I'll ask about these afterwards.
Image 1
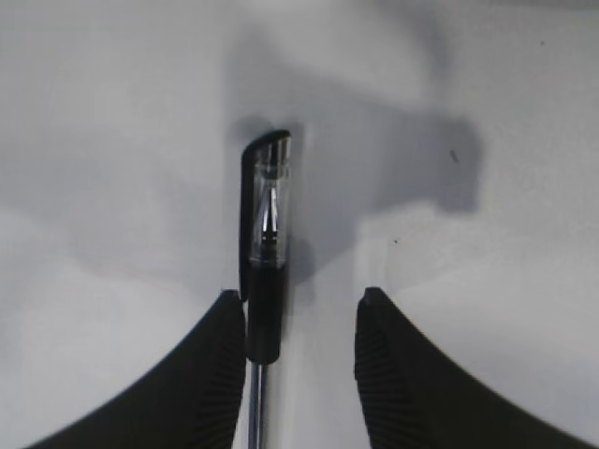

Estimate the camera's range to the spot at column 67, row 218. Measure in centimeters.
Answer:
13.2
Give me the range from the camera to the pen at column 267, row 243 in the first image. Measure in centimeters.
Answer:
12.6
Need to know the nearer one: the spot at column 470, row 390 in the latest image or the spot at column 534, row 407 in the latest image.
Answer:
spot at column 470, row 390 in the latest image
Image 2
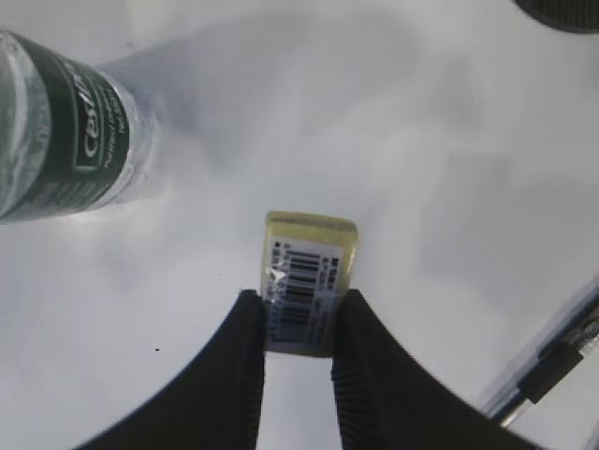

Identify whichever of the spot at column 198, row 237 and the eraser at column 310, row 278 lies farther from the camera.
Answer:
spot at column 198, row 237
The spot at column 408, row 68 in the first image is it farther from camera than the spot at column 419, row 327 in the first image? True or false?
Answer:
false
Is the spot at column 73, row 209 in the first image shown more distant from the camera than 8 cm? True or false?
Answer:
true
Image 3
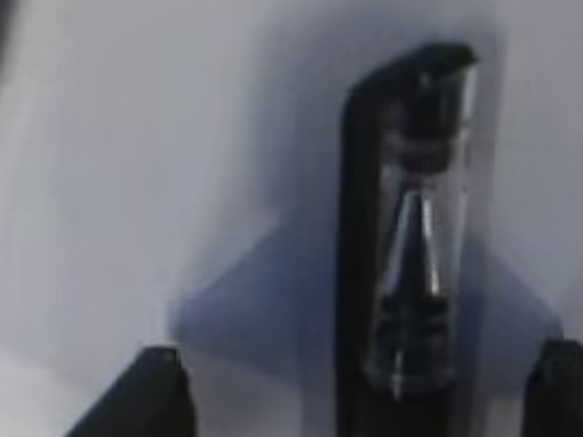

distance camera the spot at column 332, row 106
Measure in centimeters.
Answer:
10.9
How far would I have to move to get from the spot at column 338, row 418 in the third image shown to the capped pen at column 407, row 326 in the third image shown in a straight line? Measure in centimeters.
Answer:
1.6
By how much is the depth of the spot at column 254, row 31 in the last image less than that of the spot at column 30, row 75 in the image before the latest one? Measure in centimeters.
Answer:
2.2
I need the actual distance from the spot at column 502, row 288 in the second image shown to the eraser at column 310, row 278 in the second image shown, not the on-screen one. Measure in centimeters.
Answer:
13.9
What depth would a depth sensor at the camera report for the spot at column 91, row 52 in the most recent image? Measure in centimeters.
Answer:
11.0
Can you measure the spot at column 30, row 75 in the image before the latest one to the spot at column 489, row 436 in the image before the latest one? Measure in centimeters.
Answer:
13.8
